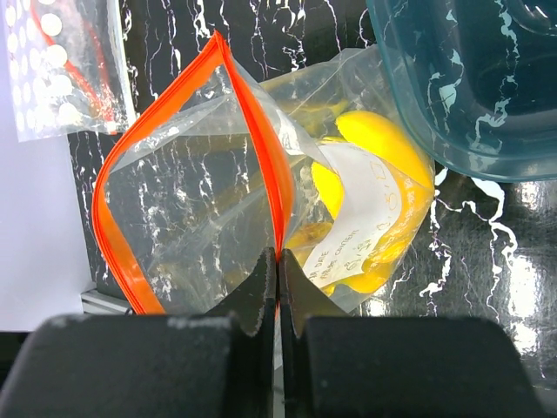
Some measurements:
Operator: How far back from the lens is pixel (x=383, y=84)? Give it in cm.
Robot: about 30.4 cm
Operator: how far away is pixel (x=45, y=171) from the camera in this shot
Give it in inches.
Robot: about 26.5 in
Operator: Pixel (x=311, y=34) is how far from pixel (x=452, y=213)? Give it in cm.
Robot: about 22.7 cm
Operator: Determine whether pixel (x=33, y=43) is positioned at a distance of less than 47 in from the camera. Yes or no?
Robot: yes
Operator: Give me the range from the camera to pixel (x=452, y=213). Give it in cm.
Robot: about 30.4 cm
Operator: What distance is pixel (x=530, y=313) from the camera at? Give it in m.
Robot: about 0.283 m
